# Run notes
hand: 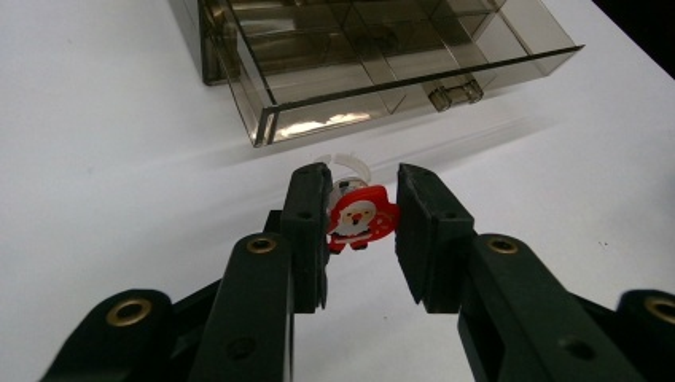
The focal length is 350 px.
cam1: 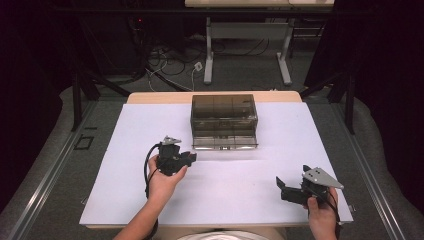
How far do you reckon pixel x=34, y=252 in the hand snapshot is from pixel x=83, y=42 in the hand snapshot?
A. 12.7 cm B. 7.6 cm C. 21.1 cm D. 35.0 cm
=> A
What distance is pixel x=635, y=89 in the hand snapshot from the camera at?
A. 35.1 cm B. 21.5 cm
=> A
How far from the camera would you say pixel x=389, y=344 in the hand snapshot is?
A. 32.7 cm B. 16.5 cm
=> B
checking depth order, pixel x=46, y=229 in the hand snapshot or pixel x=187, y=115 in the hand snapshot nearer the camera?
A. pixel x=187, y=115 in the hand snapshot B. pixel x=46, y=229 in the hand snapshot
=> B
